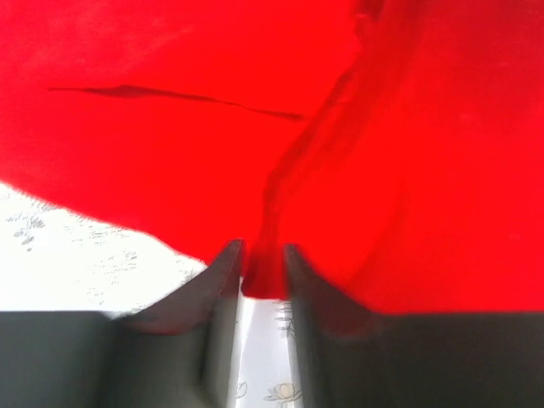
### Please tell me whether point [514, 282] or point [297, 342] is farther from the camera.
Looks like point [514, 282].

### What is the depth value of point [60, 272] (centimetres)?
The camera is 21.4 cm from point [60, 272].

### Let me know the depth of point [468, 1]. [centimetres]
Point [468, 1] sits about 15.7 cm away.

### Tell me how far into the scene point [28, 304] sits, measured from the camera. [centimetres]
Estimated at 21.9 cm.

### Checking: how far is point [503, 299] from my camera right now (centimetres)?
14.7 cm or so.

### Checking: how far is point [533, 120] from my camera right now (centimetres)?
Approximately 14.7 cm.

